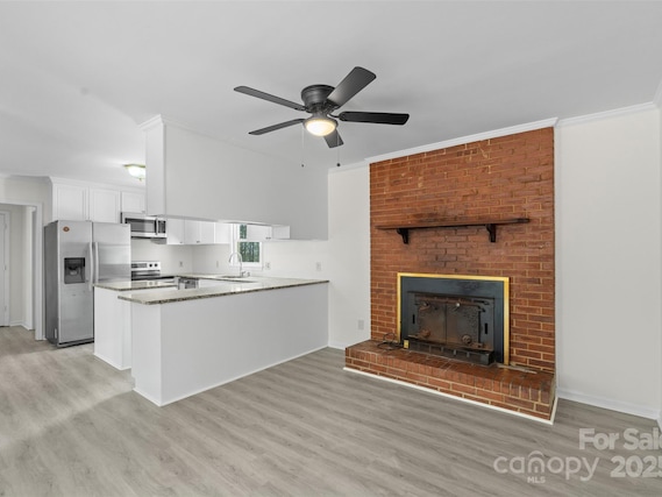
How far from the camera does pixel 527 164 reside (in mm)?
3323

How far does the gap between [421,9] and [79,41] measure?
184 cm

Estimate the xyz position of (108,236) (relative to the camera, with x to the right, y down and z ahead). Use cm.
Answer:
(-341, -18, 533)

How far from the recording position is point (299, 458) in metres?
2.27

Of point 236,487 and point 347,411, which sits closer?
point 236,487

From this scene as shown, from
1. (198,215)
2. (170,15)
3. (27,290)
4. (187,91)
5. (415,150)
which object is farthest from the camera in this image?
(27,290)

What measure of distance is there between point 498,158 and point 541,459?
256 centimetres

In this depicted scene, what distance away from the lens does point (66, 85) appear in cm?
242

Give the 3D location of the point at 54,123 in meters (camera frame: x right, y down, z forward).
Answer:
(-2.50, -1.12, 3.13)

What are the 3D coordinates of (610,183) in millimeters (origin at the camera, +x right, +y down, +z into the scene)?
(2357, -551, 2989)

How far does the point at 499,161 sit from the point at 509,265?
103 centimetres

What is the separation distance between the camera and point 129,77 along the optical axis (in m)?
2.32

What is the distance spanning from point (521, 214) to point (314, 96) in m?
2.26

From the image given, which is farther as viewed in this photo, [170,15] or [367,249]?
[367,249]

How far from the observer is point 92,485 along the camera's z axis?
6.53 ft

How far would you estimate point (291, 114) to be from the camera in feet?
9.73

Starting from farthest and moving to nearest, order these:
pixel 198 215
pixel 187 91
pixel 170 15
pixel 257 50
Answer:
pixel 198 215 > pixel 187 91 > pixel 257 50 > pixel 170 15

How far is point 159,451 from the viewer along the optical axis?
233cm

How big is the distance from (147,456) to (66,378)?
2064mm

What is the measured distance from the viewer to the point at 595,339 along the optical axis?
10.0ft

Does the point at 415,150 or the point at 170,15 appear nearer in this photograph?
the point at 170,15

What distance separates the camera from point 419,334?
3.85 metres

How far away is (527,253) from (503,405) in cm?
138
